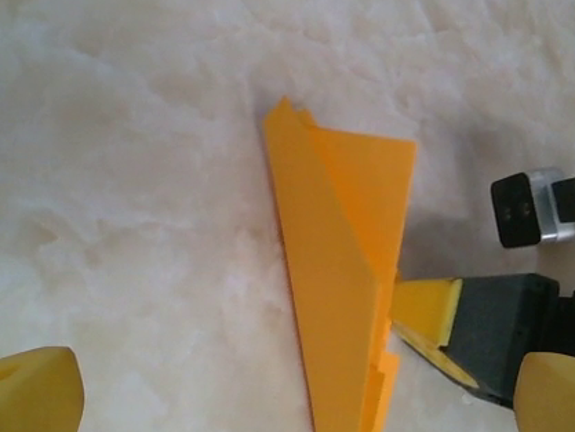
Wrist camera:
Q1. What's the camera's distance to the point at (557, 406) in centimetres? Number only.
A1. 8.3

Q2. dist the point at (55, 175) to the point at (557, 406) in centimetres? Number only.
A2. 18.6

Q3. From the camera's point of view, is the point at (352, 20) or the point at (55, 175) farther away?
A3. point at (352, 20)

